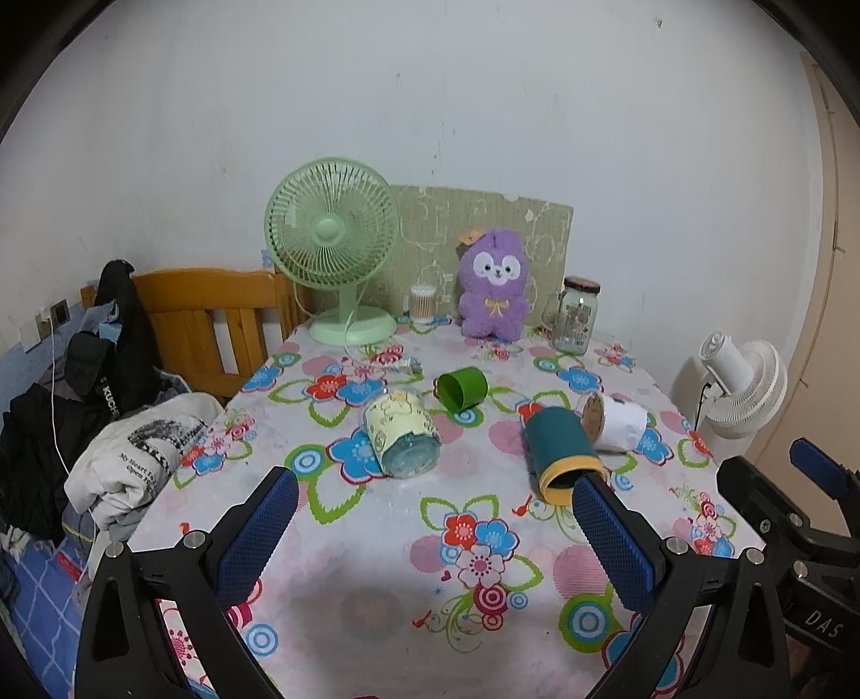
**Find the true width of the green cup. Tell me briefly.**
The physical width of the green cup comes out to 1.9 inches.

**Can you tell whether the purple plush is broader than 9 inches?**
No.

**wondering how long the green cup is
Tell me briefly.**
Lengthwise, the green cup comes in at around 2.7 inches.

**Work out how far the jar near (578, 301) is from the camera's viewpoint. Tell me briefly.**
The depth of the jar near (578, 301) is 22.0 inches.

